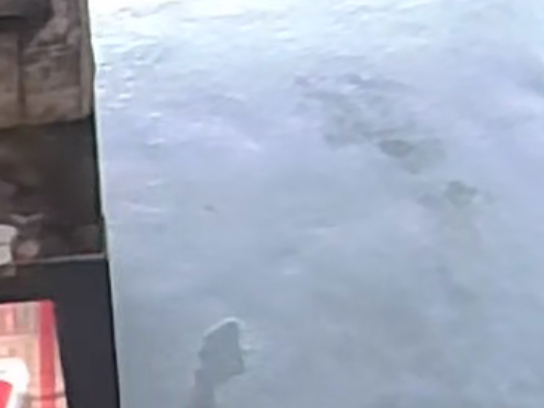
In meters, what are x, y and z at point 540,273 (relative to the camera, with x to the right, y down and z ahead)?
(0.463, 0.121, 1.967)

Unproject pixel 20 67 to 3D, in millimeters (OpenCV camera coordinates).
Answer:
(-240, -130, 1060)

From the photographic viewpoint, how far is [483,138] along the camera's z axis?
208.2 cm

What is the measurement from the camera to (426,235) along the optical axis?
1.931 meters

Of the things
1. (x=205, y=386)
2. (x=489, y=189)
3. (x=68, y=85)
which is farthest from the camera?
(x=489, y=189)

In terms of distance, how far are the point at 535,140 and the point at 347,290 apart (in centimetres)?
49.9

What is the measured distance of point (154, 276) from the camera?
175.8 centimetres

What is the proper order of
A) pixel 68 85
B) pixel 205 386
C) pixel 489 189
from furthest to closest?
pixel 489 189 → pixel 205 386 → pixel 68 85

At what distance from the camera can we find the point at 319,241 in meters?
1.875

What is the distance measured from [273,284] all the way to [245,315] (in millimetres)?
67

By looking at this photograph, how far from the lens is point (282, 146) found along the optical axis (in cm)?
207.3

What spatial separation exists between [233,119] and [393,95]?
325 millimetres

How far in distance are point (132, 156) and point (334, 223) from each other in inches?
15.99

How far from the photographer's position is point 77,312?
36.04 inches

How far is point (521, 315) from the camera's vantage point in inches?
71.29

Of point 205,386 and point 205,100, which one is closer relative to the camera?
point 205,386

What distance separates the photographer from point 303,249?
6.123 feet

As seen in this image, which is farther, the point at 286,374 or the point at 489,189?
the point at 489,189

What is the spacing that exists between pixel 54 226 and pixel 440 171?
1235 mm

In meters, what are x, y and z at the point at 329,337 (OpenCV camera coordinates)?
(0.089, 0.207, 1.749)

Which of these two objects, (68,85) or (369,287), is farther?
(369,287)

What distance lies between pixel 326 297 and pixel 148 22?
2.616 feet

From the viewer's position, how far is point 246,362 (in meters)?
1.742
